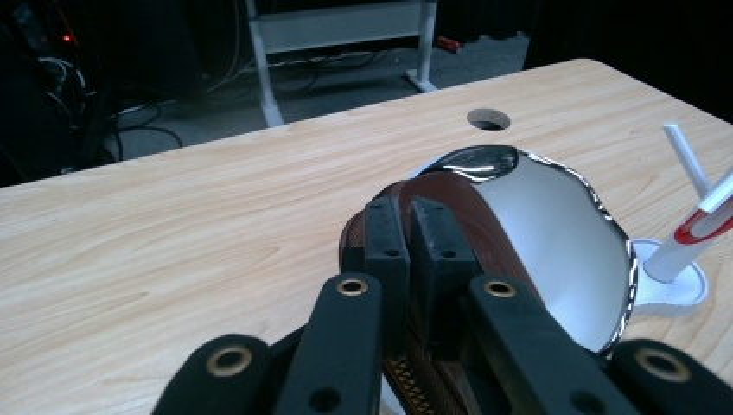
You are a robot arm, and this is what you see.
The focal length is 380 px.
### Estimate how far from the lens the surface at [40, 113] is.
The depth is 112 cm.

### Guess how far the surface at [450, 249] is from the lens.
8 cm from the camera.

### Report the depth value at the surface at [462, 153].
Approximately 19 cm.

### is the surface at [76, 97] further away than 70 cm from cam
yes

